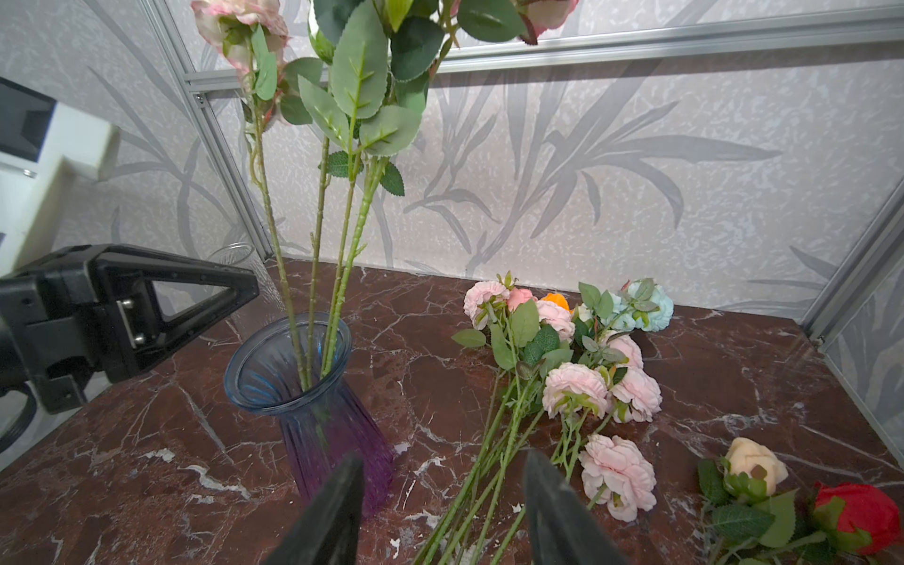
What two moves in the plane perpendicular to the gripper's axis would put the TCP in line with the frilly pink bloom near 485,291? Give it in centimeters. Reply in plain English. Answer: The in-plane displacement from the gripper axis to the frilly pink bloom near 485,291 amounts to 7.6 cm right and 14.8 cm down.
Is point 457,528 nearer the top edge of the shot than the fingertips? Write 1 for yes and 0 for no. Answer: 0.
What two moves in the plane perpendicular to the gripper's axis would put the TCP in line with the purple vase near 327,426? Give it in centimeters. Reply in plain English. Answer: The in-plane displacement from the gripper axis to the purple vase near 327,426 amounts to 9.7 cm left and 14.6 cm down.
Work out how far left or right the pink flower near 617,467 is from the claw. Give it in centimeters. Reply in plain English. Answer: The left/right displacement of the pink flower near 617,467 relative to the tool tip is 19.1 cm right.
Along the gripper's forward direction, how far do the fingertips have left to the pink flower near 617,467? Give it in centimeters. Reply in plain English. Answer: The approach depth from the fingertips to the pink flower near 617,467 is about 15.7 cm.
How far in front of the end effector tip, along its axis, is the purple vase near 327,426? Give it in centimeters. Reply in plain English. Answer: The along-axis distance from the fingertips to the purple vase near 327,426 works out to 14.0 cm.
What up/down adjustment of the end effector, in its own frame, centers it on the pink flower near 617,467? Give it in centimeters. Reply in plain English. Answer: The TCP, moving up or down in gripper coordinates to center on the pink flower near 617,467, needs to go 22.8 cm down.
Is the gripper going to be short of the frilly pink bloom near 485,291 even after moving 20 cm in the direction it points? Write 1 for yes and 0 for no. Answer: 1
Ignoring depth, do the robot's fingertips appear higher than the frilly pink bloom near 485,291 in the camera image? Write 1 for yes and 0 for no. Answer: 0.
